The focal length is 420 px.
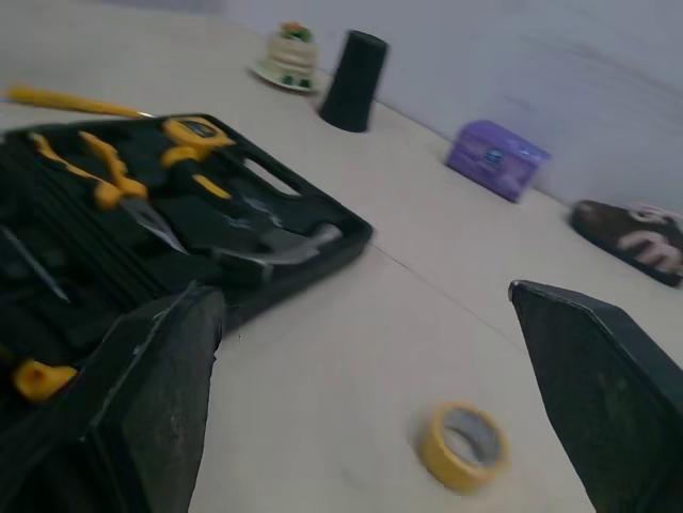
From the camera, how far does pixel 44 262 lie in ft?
0.767

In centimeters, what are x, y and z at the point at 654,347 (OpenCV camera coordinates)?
(4.9, 1.4, 6.5)

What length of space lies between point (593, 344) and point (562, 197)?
65.9 centimetres

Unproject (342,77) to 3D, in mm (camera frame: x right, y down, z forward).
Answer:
(-1, -250, 577)

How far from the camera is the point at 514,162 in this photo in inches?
22.30

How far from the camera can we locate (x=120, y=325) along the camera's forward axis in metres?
0.071

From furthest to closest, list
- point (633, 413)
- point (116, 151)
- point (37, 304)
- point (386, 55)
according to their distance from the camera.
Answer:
point (386, 55) > point (116, 151) > point (37, 304) > point (633, 413)

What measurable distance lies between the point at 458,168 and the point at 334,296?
37.9 cm

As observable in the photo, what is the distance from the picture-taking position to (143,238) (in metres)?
0.268

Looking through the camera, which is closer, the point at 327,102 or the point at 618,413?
the point at 618,413

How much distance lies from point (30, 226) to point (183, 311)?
0.235 m

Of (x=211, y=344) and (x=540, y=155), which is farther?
(x=540, y=155)

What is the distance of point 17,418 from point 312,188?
0.887 ft

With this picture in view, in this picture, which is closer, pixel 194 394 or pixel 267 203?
pixel 194 394

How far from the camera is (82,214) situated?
26.2 centimetres

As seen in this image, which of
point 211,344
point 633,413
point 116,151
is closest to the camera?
point 633,413

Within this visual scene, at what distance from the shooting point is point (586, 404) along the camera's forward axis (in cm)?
7.2

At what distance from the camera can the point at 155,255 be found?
0.260 meters

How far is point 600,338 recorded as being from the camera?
69mm

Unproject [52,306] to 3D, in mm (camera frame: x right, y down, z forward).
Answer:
(-150, 25, 214)

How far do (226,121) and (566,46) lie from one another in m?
0.483

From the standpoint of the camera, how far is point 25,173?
274mm

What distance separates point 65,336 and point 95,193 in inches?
4.75
